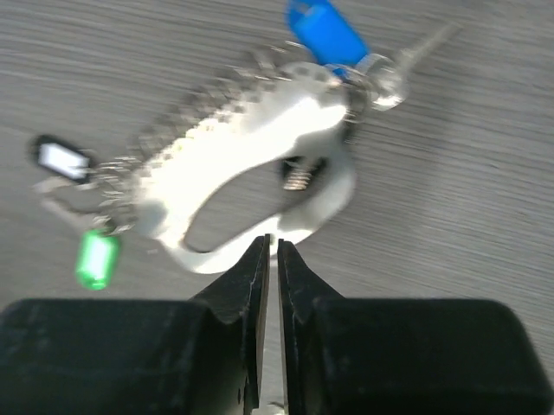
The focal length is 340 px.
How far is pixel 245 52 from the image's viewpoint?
17.9 cm

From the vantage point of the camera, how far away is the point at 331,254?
0.194 metres

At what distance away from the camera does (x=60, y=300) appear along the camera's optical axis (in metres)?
0.035

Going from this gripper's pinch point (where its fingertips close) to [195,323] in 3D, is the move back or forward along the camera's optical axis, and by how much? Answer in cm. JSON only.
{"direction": "back", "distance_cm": 10.9}

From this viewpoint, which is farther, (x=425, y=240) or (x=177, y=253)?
(x=177, y=253)

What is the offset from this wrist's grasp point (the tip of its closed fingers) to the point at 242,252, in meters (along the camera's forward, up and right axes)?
(0.054, -0.009, -0.018)

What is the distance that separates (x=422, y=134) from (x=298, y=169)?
0.066 m

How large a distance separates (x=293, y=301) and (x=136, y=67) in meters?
0.174

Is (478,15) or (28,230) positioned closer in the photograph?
(478,15)

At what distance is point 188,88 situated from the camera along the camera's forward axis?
0.622 ft

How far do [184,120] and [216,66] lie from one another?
0.035 metres

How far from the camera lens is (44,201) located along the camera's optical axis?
0.226 meters

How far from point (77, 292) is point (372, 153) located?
0.219 meters

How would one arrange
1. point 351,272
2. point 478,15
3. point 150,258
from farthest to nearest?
point 150,258 → point 351,272 → point 478,15

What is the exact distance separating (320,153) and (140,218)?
0.121 m

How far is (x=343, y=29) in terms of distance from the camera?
16.6 centimetres

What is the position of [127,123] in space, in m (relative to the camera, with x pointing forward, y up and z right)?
(0.201, 0.050, -0.090)

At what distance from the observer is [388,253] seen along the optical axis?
0.615 ft

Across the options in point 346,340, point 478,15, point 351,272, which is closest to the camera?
point 346,340

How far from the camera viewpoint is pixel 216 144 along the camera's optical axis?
0.187m

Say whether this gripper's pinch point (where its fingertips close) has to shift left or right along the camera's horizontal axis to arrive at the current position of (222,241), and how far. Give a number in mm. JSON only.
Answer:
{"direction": "left", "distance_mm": 31}

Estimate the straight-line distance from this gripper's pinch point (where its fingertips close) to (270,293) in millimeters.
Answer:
67

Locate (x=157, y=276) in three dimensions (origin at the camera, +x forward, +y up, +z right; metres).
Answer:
(0.221, -0.045, -0.079)

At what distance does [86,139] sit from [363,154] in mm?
168

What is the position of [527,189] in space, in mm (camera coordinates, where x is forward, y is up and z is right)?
(167, 9, 124)

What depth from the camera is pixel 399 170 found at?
177mm
